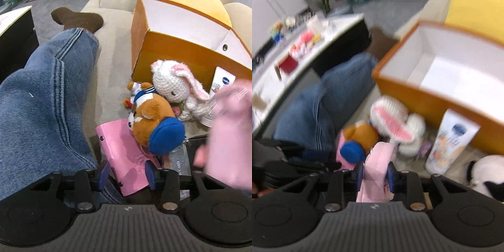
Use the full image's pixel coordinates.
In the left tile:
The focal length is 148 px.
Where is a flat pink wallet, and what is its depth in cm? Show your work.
Location: (125, 155)
Edges: (113, 121), (144, 187)
Size in pixels = sqrt((144 - 113)^2 + (187 - 121)^2) = 73 px
Physical size: about 10.0 cm
Depth = focal length * physical size / size in pixels = 148 * 10.0 / 73 = 20.3 cm
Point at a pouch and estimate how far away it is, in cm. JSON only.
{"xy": [239, 135], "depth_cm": 12.9}
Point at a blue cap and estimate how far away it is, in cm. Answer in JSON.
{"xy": [167, 136], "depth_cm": 14.9}
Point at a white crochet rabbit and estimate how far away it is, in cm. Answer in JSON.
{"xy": [174, 85], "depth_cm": 17.3}
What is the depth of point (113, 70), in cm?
28.0
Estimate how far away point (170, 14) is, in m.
0.269
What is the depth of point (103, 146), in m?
0.197
